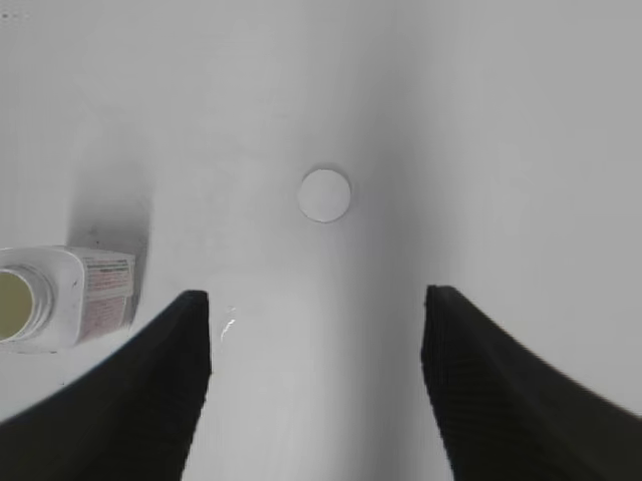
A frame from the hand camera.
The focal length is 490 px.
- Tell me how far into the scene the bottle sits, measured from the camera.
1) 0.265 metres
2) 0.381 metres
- 1
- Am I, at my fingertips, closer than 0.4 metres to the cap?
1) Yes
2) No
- 1
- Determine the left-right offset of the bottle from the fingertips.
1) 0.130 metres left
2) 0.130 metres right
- 1
